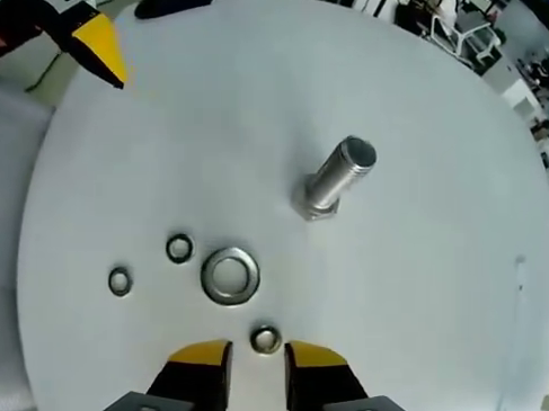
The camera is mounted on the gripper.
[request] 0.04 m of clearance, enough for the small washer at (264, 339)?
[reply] yep
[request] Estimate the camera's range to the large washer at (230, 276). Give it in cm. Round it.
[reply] From the viewpoint of this photo, the large washer at (230, 276) is 14 cm away.
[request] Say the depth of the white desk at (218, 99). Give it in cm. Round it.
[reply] The white desk at (218, 99) sits 17 cm from the camera.
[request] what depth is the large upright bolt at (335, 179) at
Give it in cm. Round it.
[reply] The large upright bolt at (335, 179) is at a depth of 11 cm.
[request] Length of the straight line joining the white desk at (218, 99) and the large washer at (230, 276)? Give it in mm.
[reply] The distance of the white desk at (218, 99) from the large washer at (230, 276) is about 139 mm.
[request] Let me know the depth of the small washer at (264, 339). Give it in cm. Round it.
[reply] The camera sees the small washer at (264, 339) at a depth of 14 cm.
